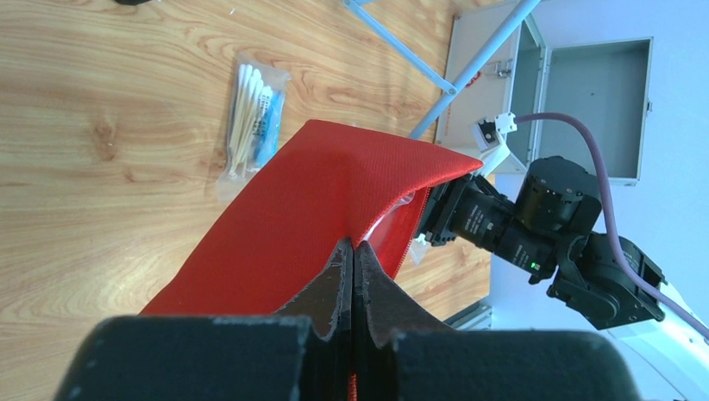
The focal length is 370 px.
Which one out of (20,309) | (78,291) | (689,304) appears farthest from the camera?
(689,304)

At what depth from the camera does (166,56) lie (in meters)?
0.295

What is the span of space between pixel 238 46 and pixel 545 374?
14.57 inches

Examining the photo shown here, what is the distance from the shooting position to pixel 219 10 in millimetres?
326

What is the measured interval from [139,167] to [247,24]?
0.545 ft

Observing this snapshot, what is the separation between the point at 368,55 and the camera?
485mm

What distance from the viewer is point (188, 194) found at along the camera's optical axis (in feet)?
1.035

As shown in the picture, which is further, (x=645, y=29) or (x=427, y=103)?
(x=645, y=29)

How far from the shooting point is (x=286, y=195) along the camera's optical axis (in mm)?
175

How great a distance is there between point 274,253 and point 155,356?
0.417 feet

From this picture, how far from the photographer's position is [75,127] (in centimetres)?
25.3

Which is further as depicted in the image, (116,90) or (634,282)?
(634,282)

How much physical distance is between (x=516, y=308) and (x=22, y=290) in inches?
34.19

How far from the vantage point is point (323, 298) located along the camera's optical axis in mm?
87

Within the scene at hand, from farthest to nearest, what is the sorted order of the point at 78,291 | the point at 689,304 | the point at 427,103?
1. the point at 689,304
2. the point at 427,103
3. the point at 78,291

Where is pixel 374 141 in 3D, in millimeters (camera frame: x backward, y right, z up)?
(-189, 10, 30)

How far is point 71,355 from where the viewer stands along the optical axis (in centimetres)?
25.7

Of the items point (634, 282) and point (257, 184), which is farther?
point (634, 282)

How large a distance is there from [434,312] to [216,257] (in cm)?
57.4

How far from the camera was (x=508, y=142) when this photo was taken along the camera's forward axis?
0.701 m

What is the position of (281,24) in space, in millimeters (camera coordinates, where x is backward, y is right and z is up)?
(-378, -74, 178)

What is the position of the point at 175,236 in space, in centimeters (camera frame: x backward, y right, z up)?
(-30.9, -14.9, -3.0)

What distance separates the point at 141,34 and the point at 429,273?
529 mm
